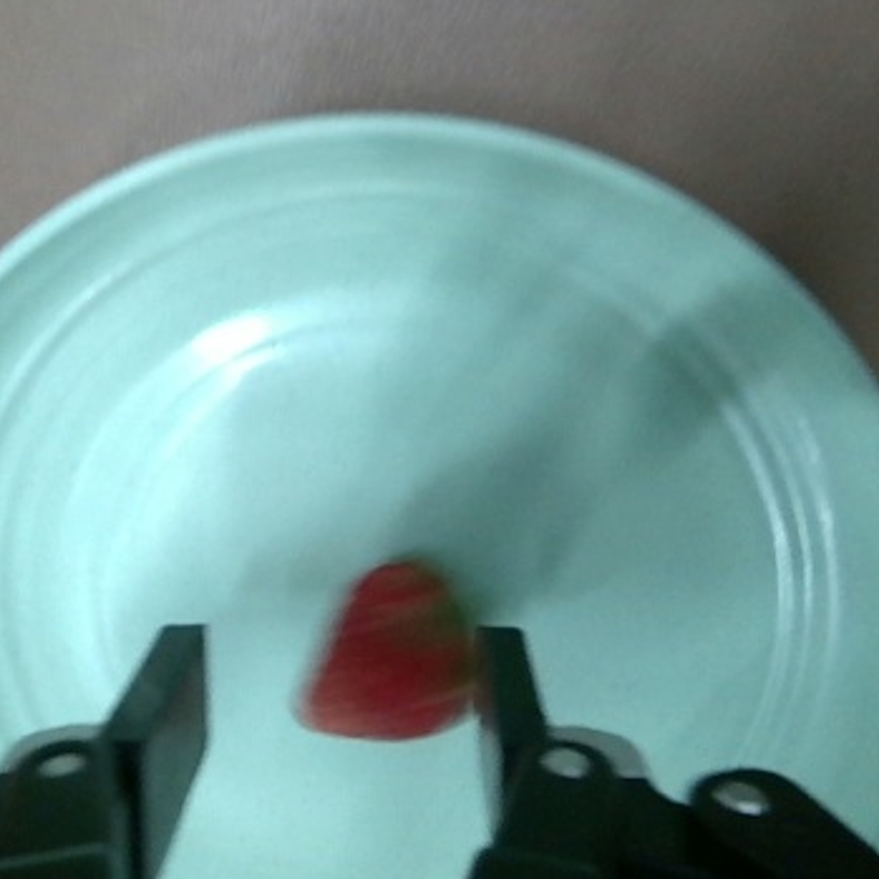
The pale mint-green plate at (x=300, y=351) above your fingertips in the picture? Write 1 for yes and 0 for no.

1

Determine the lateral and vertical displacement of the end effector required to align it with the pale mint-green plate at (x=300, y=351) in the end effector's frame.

left: 0.008 meters and up: 0.053 meters

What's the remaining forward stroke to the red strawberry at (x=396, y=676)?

0.014 meters

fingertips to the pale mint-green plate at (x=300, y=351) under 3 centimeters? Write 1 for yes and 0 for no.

0

